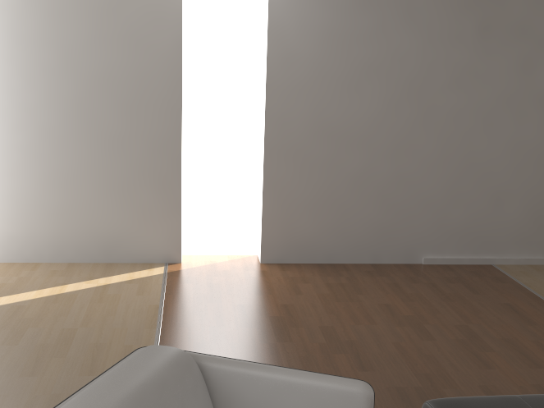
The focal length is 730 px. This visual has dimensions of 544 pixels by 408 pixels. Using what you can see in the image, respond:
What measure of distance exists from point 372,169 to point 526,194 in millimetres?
1476

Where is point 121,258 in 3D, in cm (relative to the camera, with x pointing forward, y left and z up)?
(635, 132, -47)

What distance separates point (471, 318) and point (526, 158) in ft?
6.73

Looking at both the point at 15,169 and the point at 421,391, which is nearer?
the point at 421,391

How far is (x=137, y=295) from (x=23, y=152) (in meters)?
1.66

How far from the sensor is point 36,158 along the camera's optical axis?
6.12 m

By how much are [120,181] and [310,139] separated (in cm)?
167

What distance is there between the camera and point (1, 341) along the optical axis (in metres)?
4.50

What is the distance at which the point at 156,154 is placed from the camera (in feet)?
20.4

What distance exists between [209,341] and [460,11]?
3622 millimetres

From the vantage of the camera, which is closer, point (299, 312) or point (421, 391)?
point (421, 391)

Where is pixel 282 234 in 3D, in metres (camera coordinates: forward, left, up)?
(6.47, -0.10, -0.27)

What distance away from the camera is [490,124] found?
648 cm

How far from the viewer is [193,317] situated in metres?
5.05

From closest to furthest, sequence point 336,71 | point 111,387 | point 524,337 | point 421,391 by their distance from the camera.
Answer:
1. point 111,387
2. point 421,391
3. point 524,337
4. point 336,71

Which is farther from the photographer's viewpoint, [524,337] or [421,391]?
[524,337]

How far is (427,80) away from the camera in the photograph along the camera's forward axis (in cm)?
635

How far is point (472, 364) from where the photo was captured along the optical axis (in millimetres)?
4370

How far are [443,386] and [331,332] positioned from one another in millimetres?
979

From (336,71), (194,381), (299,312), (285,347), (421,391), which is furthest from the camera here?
(336,71)

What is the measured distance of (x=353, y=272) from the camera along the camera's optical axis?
20.6 feet

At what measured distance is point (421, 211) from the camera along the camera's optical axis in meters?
6.57

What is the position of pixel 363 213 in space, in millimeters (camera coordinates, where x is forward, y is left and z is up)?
(6510, -817, -82)
